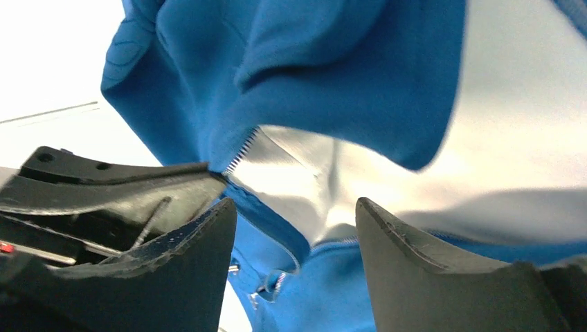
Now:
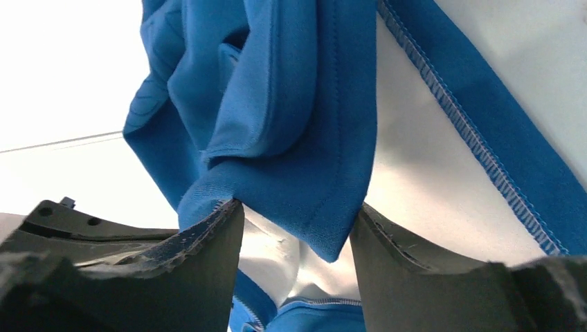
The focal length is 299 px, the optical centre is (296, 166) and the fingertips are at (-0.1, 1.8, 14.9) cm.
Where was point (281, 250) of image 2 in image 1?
[316, 185]
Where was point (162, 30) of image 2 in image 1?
out of view
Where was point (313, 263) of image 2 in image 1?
[348, 201]
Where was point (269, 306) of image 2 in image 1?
[303, 245]
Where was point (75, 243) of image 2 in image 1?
[86, 187]
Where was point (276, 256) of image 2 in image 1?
[309, 193]
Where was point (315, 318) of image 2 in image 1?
[346, 257]
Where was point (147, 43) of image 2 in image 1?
out of view
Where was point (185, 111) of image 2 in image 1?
[179, 52]
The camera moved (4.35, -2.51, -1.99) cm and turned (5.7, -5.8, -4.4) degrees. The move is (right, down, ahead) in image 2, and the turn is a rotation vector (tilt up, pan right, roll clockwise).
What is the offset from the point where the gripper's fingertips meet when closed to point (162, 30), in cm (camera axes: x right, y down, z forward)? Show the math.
In image 1: out of view, so can't triangulate
Estimated depth ≈ 27.7 cm
Right of the camera = (x - centre x) · depth / focal length = (162 - 296) · 27.7 / 299 = -12.4 cm
Down from the camera = (y - centre y) · depth / focal length = (30 - 166) · 27.7 / 299 = -12.6 cm
Offset = (right, down, depth) - fingertips = (-12.4, -12.6, 27.7) - (-0.1, 1.8, 14.9) = (-12.3, -14.4, 12.8) cm
Between the fingers? no
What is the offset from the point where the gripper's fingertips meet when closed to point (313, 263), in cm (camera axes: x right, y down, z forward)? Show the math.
In image 1: (348, 201)
Lens distortion: small
With the camera's turn undone = (348, 201) rotated by (-5.7, 5.8, 4.4) degrees = (377, 238)
Shift in x = 377 - 313 = 64 px
Pixels from centre = 377 - 296 = 81 px
Depth = (focal length · move right - pixels from centre · move ahead) / shift = (299 · 4.35 - 81 · (-1.99)) / 64 = (1300.65 - (-161.19)) / 64 = 1461.84 / 64 = 22.8 cm
Right of the camera = (x - centre x) · depth / focal length = (313 - 296) · 22.8 / 299 = 1.3 cm
Down from the camera = (y - centre y) · depth / focal length = (263 - 166) · 22.8 / 299 = 7.4 cm
Offset = (right, down, depth) - fingertips = (1.3, 7.4, 22.8) - (-0.1, 1.8, 14.9) = (1.4, 5.6, 7.9) cm
Between the fingers? no
